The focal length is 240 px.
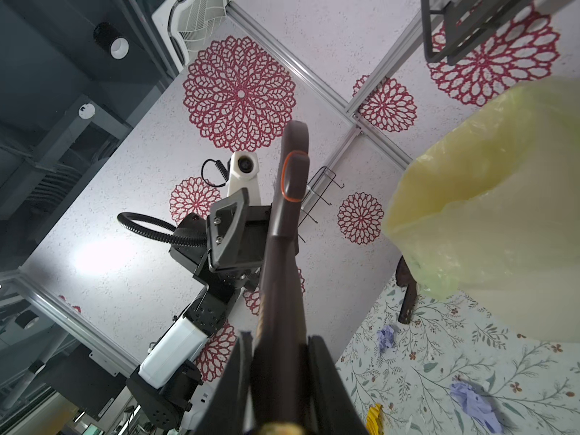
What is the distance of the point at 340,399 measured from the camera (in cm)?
6.6

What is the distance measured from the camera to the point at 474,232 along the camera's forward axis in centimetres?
26.6

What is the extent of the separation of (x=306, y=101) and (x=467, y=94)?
0.462 meters

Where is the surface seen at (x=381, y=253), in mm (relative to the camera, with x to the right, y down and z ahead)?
(321, 116, 870)

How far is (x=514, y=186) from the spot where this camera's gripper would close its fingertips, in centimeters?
27.5

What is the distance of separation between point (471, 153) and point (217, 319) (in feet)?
1.570

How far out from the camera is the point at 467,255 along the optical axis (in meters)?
0.273

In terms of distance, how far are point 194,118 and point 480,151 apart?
0.765m

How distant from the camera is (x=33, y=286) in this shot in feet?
2.275

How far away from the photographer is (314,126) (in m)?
0.845

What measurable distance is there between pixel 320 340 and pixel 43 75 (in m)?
3.368

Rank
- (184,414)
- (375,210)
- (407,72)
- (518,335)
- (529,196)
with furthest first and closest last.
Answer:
(375,210), (407,72), (184,414), (518,335), (529,196)

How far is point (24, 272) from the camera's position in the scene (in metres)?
0.709

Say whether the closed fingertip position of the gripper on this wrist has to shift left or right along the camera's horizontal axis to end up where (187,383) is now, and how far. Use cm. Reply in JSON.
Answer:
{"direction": "left", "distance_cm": 19.6}

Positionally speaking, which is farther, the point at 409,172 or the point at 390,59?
the point at 390,59

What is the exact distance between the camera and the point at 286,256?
13.4cm

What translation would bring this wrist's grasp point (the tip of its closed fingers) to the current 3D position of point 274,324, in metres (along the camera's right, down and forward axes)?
(-0.002, -0.008, 0.003)

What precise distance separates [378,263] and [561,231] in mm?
644

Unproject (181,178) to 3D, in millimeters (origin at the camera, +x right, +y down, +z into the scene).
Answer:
(-356, -120, 780)

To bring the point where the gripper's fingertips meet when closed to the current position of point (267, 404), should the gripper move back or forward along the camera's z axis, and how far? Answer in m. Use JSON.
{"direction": "back", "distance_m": 0.021}

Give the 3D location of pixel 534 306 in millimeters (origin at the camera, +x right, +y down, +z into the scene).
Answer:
(313, 107, 326)

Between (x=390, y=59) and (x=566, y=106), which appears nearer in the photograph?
(x=566, y=106)

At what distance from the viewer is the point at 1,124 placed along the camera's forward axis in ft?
6.821

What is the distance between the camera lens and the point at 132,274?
29.61 inches

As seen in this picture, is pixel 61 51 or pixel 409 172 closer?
pixel 409 172

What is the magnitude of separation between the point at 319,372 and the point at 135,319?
875 millimetres

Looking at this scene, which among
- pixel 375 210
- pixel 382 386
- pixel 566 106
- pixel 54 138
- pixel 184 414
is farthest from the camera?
pixel 54 138
